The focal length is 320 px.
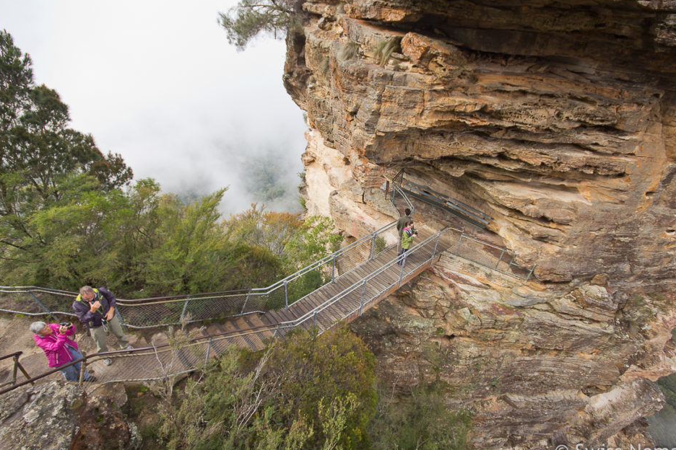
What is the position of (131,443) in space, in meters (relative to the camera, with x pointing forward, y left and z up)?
(4.94, 3.11, -3.29)

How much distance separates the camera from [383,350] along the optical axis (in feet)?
38.1

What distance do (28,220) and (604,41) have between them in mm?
14492

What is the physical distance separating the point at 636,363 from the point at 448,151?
1185 centimetres

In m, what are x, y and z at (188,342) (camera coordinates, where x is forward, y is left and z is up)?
(6.26, 2.87, -2.27)

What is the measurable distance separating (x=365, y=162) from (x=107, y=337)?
7.73 m

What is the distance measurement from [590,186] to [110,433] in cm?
1159

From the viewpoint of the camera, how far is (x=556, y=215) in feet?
28.3

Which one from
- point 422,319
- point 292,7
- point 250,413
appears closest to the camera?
point 250,413

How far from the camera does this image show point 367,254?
13848 mm

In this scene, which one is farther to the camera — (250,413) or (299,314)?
(299,314)

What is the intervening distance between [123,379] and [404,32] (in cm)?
1004

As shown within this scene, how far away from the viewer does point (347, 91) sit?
29.6 ft

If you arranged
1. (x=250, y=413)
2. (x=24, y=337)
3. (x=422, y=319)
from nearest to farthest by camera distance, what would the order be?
(x=250, y=413) < (x=24, y=337) < (x=422, y=319)

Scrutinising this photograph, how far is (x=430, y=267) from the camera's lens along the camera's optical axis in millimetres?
10873

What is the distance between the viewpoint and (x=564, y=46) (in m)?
7.24

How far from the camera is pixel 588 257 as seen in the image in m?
9.23

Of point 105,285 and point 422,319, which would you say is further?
point 422,319

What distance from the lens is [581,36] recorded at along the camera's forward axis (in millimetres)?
6937

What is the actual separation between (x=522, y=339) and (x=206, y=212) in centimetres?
1103

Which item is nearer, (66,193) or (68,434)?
(68,434)

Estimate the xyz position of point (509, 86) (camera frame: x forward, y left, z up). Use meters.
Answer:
(7.74, -4.24, 3.44)

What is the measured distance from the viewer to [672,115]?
762 centimetres
